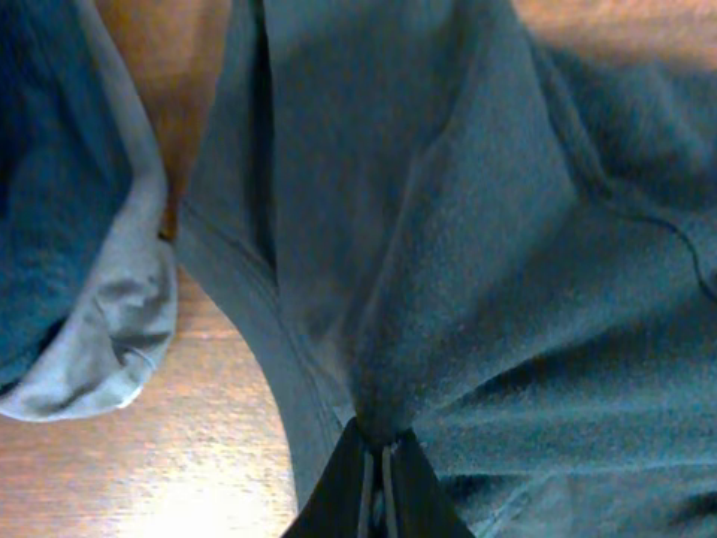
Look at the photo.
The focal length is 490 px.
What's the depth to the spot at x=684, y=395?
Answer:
16.5 centimeters
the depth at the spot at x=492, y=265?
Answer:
15.9 centimeters
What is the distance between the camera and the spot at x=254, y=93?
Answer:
17.1 centimeters
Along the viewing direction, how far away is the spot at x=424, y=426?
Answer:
16.5 centimeters
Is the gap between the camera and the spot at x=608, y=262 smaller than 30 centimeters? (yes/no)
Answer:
yes
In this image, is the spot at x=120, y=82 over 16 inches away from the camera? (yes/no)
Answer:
no
